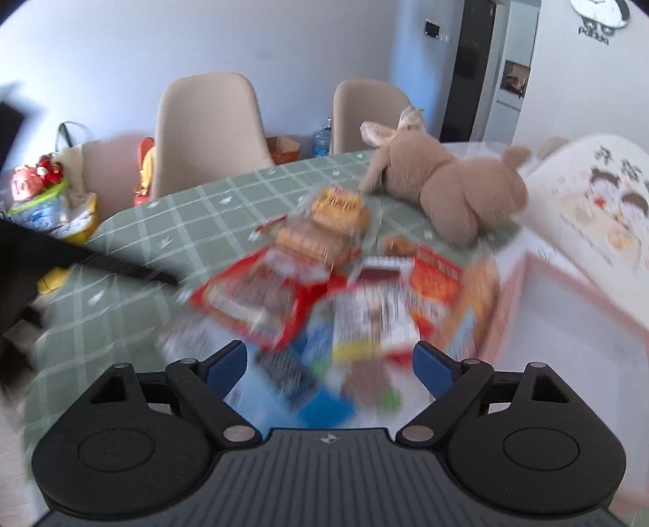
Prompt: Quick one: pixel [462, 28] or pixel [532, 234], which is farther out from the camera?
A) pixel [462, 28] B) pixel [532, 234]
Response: A

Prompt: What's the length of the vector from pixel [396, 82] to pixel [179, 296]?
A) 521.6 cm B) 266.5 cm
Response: B

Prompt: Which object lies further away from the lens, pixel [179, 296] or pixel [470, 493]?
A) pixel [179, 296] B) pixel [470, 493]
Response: A

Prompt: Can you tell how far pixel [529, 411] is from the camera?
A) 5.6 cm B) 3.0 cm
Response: A

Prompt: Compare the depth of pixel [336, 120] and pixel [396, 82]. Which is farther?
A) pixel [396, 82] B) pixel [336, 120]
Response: A

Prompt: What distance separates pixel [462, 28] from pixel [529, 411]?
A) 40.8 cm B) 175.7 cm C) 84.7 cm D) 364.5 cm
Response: D

